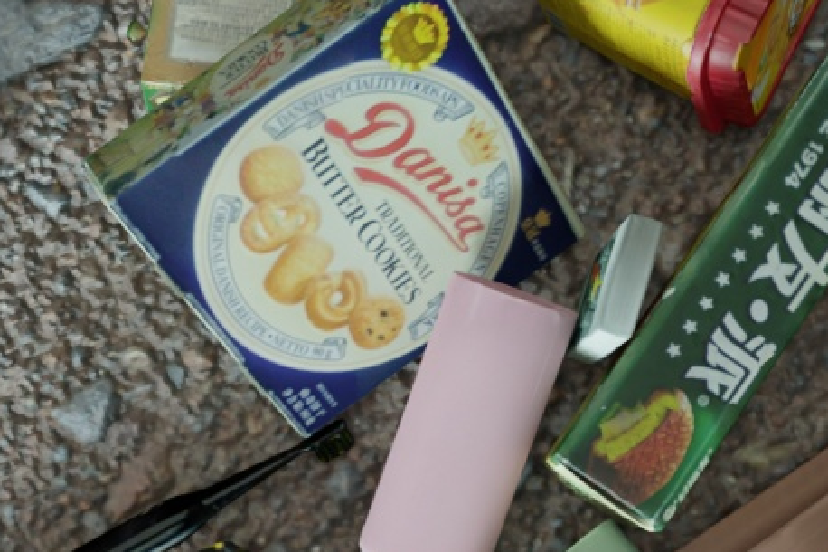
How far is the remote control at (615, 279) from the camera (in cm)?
79.9
